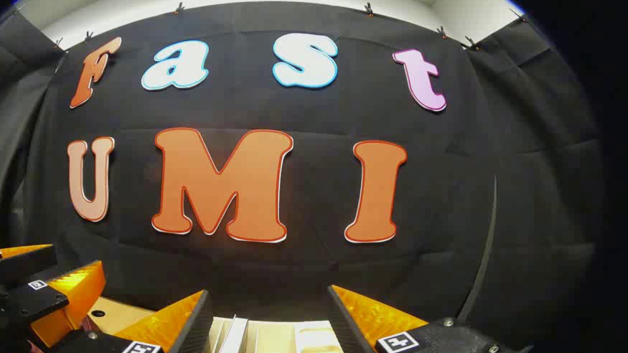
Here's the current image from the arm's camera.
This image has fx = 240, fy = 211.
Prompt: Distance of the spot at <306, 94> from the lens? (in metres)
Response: 0.589m.

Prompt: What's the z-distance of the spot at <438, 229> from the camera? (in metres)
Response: 0.669m.

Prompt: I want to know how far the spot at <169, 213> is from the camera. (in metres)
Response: 0.484m.

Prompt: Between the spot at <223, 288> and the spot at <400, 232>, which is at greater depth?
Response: The spot at <400, 232>.

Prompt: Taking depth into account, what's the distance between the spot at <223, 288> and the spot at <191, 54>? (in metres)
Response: 0.805m.

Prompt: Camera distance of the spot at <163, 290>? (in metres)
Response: 0.497m.

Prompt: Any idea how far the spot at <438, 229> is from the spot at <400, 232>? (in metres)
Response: 0.169m.

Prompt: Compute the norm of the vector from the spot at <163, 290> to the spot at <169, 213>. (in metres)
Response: 0.295m.

